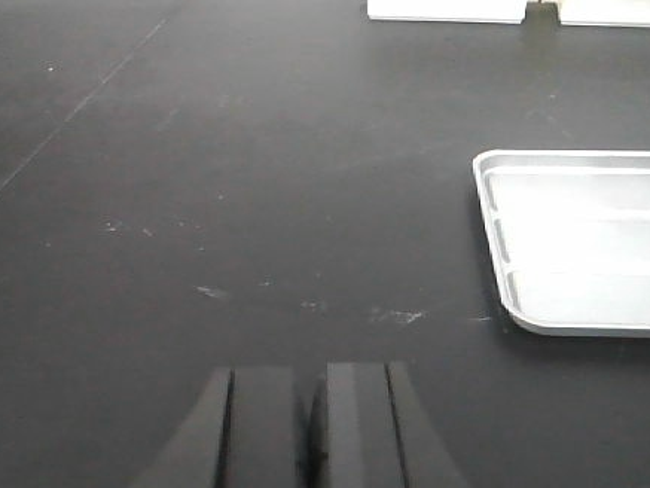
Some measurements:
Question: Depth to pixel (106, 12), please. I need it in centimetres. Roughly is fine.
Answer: 66 cm

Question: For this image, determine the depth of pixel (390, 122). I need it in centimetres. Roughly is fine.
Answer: 47 cm

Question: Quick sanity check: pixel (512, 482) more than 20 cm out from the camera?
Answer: yes

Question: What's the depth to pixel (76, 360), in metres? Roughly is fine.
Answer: 0.30 m

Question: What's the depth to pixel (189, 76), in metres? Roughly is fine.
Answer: 0.53 m

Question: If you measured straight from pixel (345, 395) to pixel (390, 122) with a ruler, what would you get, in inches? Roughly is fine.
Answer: 15 in

